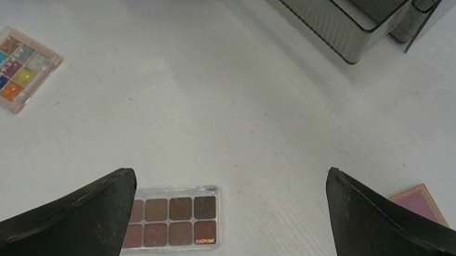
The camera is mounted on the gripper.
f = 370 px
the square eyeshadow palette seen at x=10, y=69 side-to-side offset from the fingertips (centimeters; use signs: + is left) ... +23
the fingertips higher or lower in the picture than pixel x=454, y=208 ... higher
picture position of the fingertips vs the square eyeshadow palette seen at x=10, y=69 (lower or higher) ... lower
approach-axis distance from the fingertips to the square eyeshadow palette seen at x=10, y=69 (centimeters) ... 20
